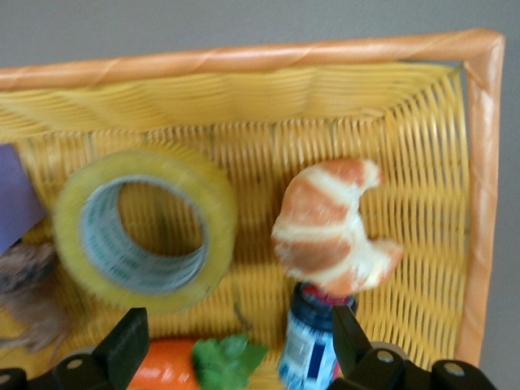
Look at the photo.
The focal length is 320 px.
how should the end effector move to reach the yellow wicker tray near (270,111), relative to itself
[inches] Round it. 1 to the right, 4 up, 2 forward
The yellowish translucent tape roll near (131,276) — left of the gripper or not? yes
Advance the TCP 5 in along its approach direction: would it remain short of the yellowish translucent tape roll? no
